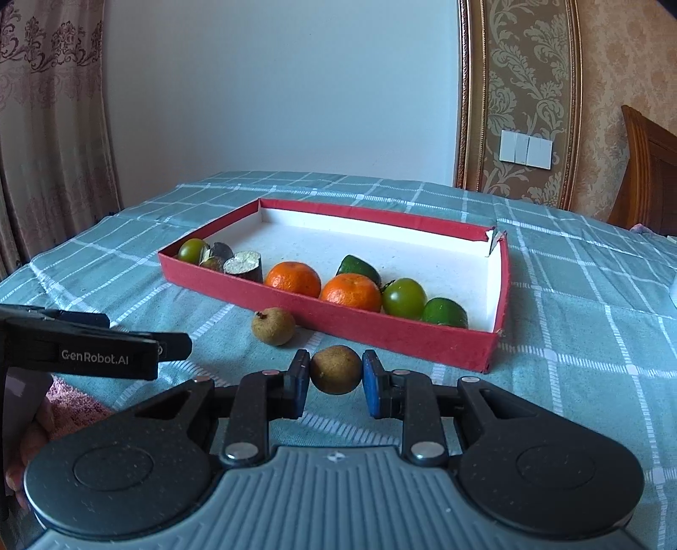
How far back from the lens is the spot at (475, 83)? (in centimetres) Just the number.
65.8
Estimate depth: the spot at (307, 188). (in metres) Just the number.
0.579
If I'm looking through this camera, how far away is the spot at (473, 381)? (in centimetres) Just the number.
8.6
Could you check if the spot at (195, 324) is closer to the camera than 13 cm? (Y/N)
N
